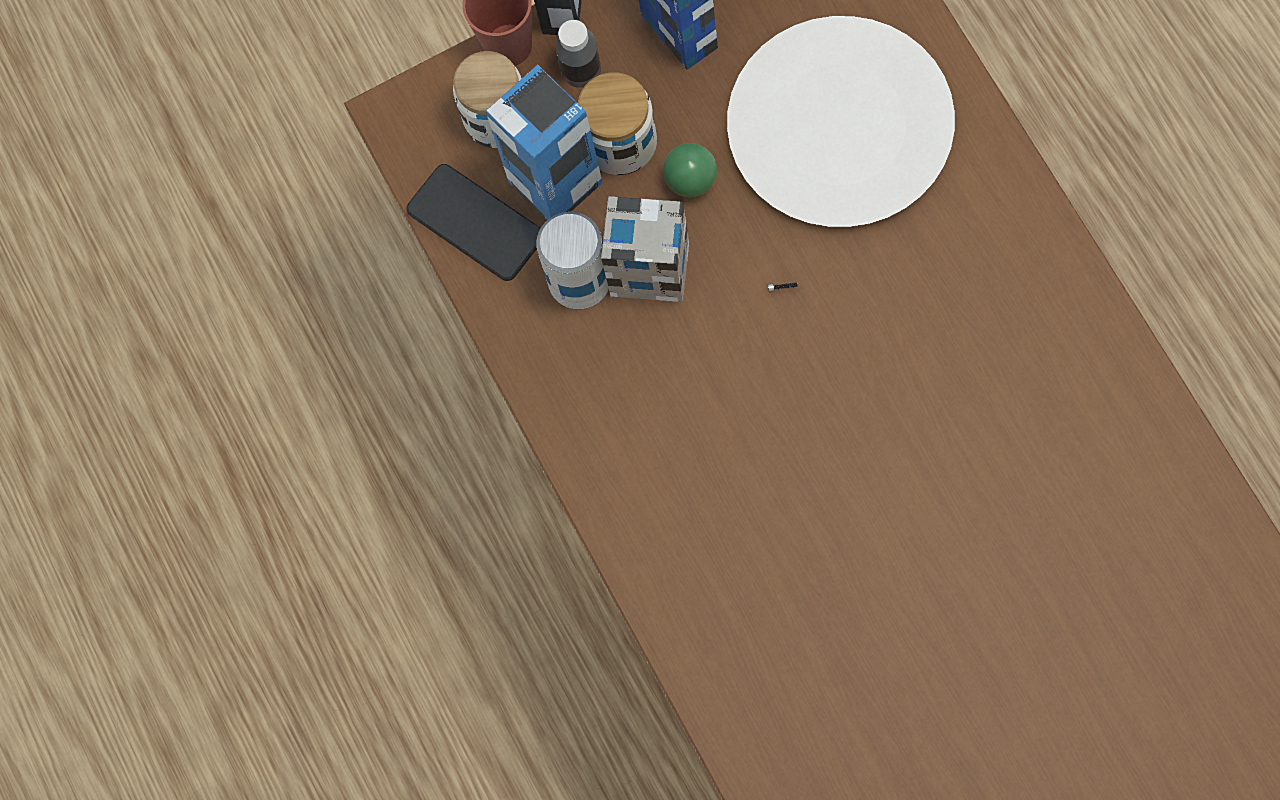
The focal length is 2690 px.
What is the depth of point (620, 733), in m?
3.296
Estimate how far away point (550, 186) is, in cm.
273.7
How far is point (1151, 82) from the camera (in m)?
3.490
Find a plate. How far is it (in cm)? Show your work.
Pixel: (840, 121)
Opposite edges: (727, 121), (954, 121)
Size in the image = 954 - 727 = 227 px
Real size ≈ 23.8 cm
Depth = focal length × real size / size in the image = 2690 × 23.8 / 227 = 282.0 cm
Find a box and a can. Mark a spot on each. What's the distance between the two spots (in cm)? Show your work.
Box: at (645, 248), depth ≈ 269.2 cm
Can: at (572, 260), depth ≈ 269.2 cm
Difference across the image ≈ 7.4 cm
Depth difference = 269.2 - 269.2 = 0.0 cm
Distance = √(difference across the image² + depth difference²) = √(7.4² + 0.0²) = 7.4 cm
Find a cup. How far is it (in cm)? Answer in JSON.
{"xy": [502, 26], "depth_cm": 290.0}
